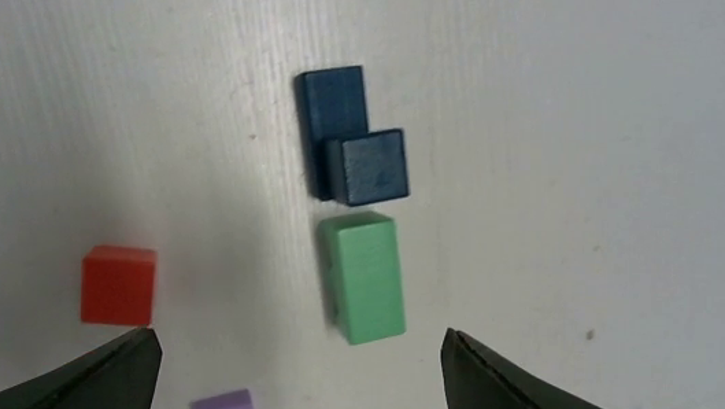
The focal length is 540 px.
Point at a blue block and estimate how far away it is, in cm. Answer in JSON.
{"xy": [366, 164], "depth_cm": 22.9}
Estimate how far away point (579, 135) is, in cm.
29.9
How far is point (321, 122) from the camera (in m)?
0.250
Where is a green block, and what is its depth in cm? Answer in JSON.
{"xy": [359, 240], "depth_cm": 25.2}
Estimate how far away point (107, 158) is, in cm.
24.4
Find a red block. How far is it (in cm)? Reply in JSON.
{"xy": [117, 273], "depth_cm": 22.9}
